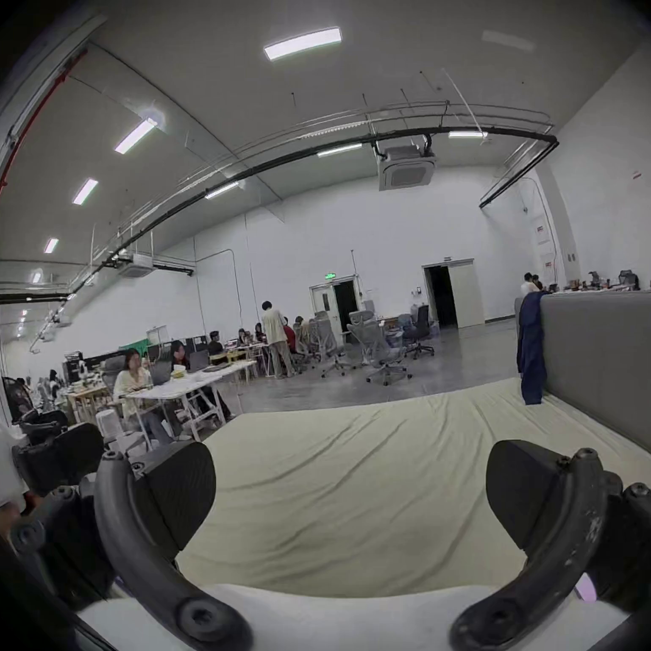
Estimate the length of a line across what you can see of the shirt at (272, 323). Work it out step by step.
Physical size ≈ 73.3 cm
Edges: (269, 308), (276, 342)
Apparent size = sqrt((276 - 269)^2 + (342 - 308)^2) = 35 px
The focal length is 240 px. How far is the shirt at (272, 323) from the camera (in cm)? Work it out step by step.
Distance from the camera = focal length * physical size / apparent size = 240 * 73.3 / 35 = 502.6 cm
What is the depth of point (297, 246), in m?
7.480
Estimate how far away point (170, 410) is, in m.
2.075
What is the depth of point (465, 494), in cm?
55.9
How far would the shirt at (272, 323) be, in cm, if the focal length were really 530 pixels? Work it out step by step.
Distance from the camera = focal length * physical size / apparent size = 530 * 73.3 / 35 = 1110.0 cm
